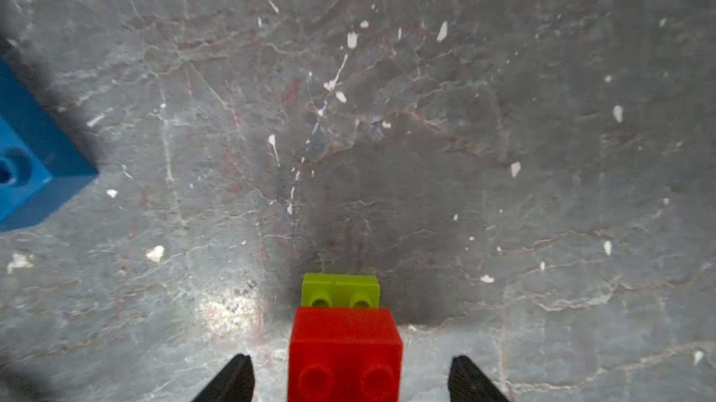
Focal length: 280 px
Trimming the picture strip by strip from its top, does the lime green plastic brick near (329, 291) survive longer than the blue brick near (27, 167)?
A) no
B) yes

B)

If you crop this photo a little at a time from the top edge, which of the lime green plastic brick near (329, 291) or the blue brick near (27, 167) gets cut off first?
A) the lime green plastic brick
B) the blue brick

B)

